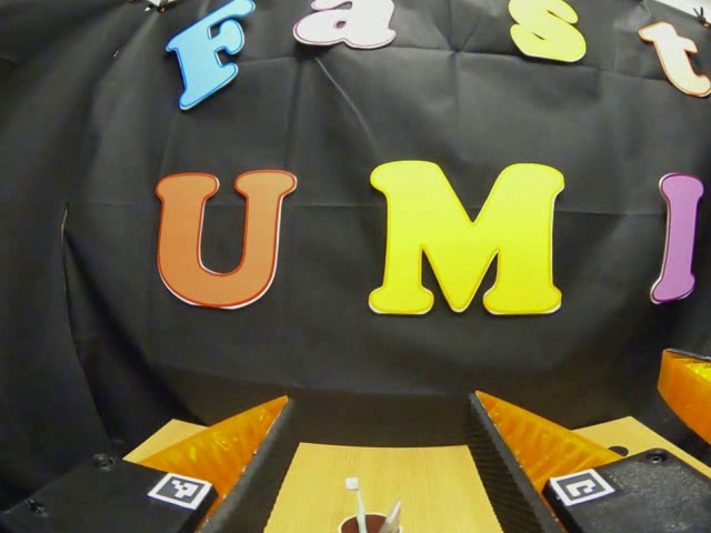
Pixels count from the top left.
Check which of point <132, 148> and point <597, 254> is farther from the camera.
point <132, 148>
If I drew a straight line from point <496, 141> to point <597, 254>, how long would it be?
11.3 inches
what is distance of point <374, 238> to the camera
22.2 inches
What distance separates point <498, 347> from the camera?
20.8 inches
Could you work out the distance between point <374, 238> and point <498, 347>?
11.3 inches
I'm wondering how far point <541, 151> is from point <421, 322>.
15.5 inches
